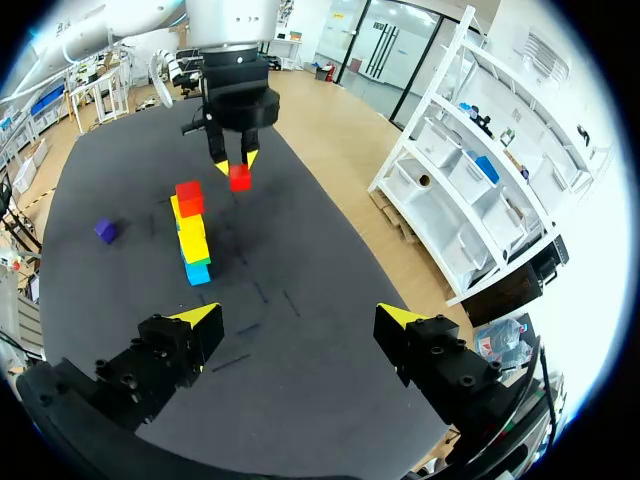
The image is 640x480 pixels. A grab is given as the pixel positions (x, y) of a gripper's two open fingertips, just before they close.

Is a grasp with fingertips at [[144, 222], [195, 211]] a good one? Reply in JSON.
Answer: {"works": false, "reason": "finger_hits_object"}

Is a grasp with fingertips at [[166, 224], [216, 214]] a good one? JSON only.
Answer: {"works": true}

